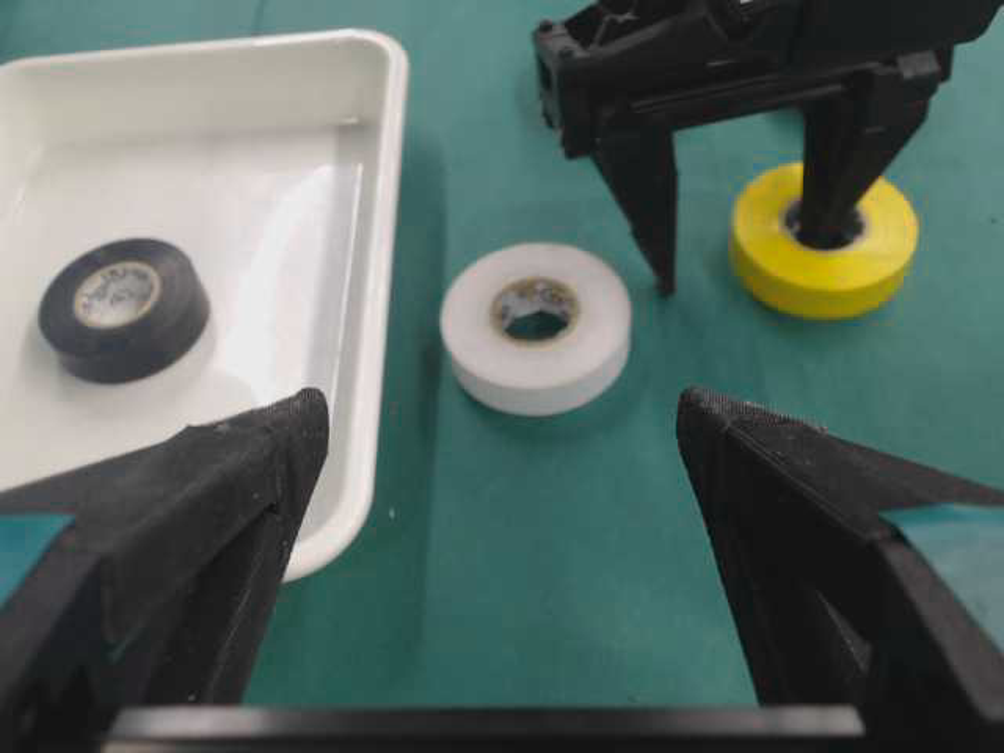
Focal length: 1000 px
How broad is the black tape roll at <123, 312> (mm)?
To grasp the black tape roll at <123, 312>, the gripper must open about 65mm.
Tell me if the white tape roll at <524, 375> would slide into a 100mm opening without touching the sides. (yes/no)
Yes.
